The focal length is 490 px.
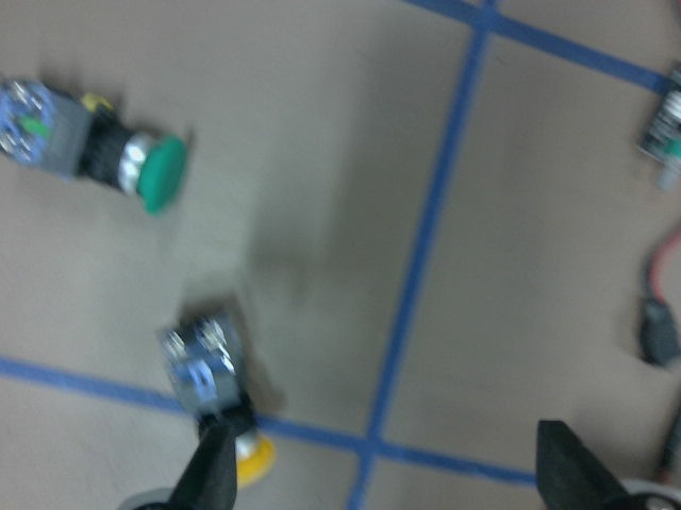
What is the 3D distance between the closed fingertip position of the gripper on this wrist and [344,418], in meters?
0.129

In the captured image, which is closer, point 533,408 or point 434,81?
point 434,81

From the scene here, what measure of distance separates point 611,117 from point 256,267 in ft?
0.694

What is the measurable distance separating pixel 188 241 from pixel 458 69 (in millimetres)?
168

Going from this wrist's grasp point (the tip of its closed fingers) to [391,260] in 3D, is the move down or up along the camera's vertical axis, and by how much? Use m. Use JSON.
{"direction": "up", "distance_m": 0.055}

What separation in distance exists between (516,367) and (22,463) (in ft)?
0.923

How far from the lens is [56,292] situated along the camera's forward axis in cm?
25.5

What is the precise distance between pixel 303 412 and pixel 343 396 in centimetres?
2.4

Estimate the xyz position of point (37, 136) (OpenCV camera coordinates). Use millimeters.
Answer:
(-134, -53, 215)

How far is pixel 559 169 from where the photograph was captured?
0.899 ft

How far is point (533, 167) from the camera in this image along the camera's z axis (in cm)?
27.2

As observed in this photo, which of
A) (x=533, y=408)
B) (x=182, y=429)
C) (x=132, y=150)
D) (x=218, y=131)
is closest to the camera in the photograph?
(x=132, y=150)

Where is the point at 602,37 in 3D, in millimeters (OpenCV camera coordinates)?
(140, -118, 265)

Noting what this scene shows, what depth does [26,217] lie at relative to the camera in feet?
0.812

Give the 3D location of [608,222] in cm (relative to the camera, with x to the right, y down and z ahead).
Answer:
(15.1, -2.0, 28.2)

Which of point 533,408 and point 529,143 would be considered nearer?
point 529,143

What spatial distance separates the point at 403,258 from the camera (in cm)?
27.3

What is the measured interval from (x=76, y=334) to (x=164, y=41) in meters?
0.157

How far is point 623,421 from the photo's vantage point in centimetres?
30.4

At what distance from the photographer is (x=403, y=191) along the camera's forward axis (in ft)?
0.875

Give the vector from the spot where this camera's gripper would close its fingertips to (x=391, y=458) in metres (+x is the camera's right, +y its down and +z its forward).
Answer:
(0.016, 0.061, 0.131)

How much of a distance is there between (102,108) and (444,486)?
27.7cm

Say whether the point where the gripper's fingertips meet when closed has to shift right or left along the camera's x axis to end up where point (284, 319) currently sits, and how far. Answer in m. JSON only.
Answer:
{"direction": "left", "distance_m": 0.045}

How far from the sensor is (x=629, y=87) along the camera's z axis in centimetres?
27.1

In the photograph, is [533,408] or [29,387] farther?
[533,408]

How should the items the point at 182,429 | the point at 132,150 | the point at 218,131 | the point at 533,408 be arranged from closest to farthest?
1. the point at 132,150
2. the point at 218,131
3. the point at 182,429
4. the point at 533,408

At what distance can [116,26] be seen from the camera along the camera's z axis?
239mm
